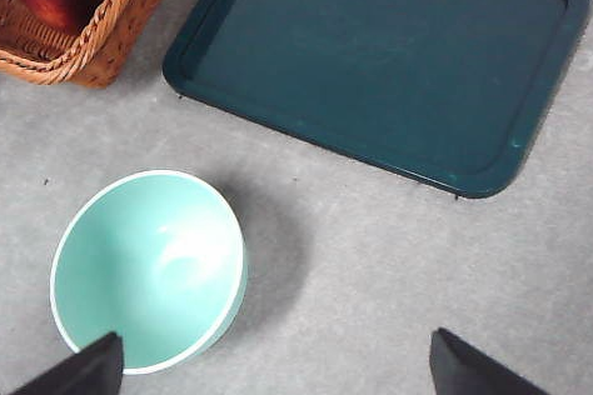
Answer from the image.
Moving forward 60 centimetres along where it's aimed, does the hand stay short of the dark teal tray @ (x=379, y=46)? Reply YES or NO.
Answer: NO
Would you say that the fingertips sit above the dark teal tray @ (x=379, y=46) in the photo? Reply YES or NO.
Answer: NO
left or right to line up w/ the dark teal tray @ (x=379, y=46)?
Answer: Right
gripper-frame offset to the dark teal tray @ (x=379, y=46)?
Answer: Right 7.1 centimetres, then up 3.8 centimetres, then forward 30.0 centimetres
